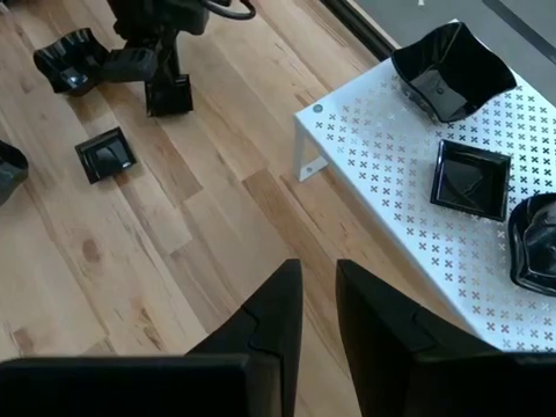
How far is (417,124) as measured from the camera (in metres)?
0.358

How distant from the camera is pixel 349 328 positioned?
0.090 meters

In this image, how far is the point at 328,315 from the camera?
432mm

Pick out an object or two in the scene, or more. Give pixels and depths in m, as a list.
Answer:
- wavy dish (452, 70): 0.359 m
- rack (396, 175): 0.339 m

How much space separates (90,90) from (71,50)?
0.057 m

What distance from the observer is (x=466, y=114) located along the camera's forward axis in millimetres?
335

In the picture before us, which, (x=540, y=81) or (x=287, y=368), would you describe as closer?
(x=287, y=368)

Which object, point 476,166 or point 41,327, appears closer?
point 476,166

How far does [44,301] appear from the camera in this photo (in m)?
0.438

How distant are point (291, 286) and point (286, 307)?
11 millimetres

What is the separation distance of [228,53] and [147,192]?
0.796ft

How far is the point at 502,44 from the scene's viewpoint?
162.6 cm

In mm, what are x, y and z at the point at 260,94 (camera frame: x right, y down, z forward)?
(-25, -162, 536)

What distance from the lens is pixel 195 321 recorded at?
16.92 inches

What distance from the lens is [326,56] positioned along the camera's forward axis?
1.833 ft

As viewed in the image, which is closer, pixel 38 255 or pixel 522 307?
pixel 522 307

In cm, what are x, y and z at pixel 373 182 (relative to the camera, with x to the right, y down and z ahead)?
(8.6, -2.3, 33.7)

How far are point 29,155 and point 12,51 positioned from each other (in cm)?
18.6
